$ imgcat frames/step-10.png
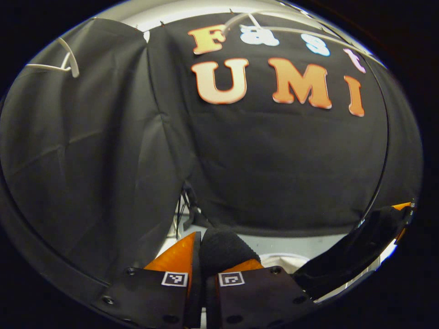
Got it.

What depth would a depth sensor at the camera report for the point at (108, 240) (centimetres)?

49.9

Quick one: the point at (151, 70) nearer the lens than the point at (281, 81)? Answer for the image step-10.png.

no

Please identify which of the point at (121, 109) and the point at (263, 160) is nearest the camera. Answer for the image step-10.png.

point at (121, 109)

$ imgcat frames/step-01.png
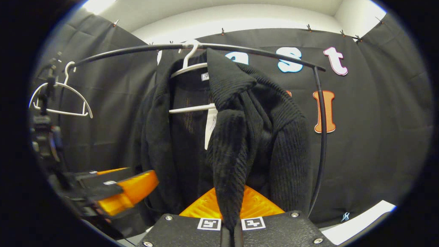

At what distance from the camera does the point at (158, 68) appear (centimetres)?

109.7

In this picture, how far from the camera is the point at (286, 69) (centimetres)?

79.0

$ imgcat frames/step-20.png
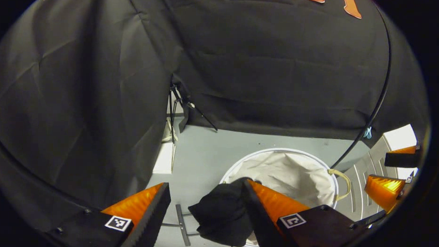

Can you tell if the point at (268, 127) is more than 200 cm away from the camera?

no

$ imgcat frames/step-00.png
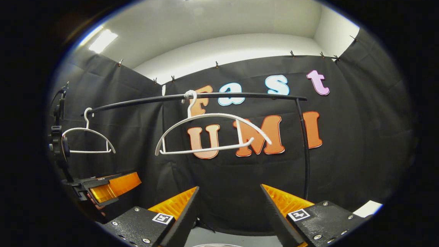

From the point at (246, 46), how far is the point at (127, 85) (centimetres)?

141.6

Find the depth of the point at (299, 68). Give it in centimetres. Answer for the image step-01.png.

75.2

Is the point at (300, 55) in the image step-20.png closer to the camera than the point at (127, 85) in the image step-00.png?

yes

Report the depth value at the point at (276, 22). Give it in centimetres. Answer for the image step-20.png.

43.0

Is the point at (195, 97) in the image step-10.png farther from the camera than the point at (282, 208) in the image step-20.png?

yes

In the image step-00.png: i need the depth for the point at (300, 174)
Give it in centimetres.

71.1

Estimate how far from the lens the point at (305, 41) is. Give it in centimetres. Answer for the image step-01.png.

70.4

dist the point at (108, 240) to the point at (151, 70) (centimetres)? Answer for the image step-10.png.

119.5

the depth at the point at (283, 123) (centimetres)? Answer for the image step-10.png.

70.0

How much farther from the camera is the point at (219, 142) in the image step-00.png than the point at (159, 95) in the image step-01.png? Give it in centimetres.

76.1

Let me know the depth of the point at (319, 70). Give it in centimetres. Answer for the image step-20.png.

54.9

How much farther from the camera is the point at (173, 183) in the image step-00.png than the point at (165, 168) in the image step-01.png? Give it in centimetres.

78.2

